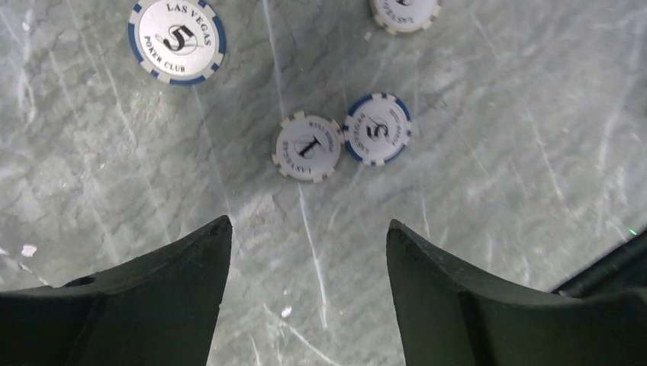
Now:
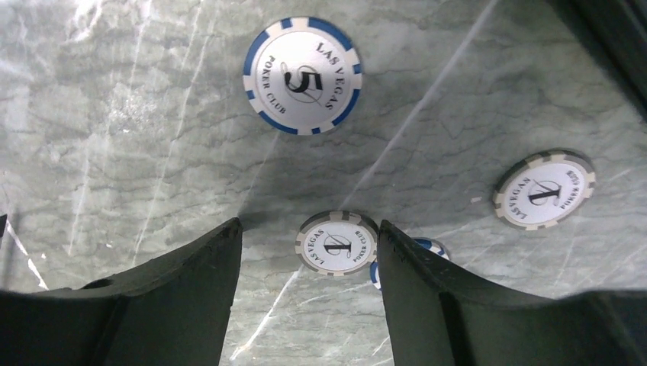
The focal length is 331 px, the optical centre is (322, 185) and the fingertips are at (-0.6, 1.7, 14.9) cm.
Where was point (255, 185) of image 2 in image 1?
[213, 143]
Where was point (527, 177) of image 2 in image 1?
out of view
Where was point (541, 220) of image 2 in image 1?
[426, 12]
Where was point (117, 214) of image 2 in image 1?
[143, 242]
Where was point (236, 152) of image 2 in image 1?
[181, 126]
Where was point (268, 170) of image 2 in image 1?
[212, 124]
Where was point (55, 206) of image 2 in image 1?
[99, 267]
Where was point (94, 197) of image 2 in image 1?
[118, 238]
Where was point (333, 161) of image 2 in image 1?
[246, 83]
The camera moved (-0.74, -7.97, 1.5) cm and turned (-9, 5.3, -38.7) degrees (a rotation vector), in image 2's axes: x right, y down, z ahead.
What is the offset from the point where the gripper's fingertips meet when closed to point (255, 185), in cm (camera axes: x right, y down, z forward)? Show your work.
Match in image 1: (213, 143)
Lens distortion: small
With the camera's turn undone = (213, 143) rotated by (9, -5.3, 38.7) degrees = (247, 15)
Shift in y = 15 - 185 = -170 px
Pixels from centre = 15 - 185 = -170 px
Depth = (focal length * move down - pixels from centre * move ahead) / shift = (331 * (-7.97) - (-170) * 1.5) / (-170) = (-2638.07 - (-255)) / (-170) = -2383.07 / (-170) = 14.0 cm
Right of the camera = (x - centre x) * depth / focal length = (255 - 322) * 14.0 / 331 = -2.8 cm
Down from the camera = (y - centre y) * depth / focal length = (185 - 185) * 14.0 / 331 = 0.0 cm
From the fingertips = (right, down, depth) - fingertips = (-2.8, 0.0, 14.0) - (-0.6, 1.7, 14.9) = (-2.2, -1.7, -0.9) cm
Would closing now pinch that exact spot? maybe
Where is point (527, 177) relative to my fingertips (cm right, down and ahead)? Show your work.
Match in image 1: out of view, so can't triangulate
Depth by eye ≈ 13.4 cm
Right of the camera = (x - centre x) * depth / focal length = (527 - 322) * 13.4 / 331 = 8.3 cm
Down from the camera = (y - centre y) * depth / focal length = (177 - 185) * 13.4 / 331 = -0.3 cm
From the fingertips = (right, down, depth) - fingertips = (8.3, -0.3, 13.4) - (-0.6, 1.7, 14.9) = (8.9, -2.0, -1.5) cm
Would closing now pinch that exact spot? no
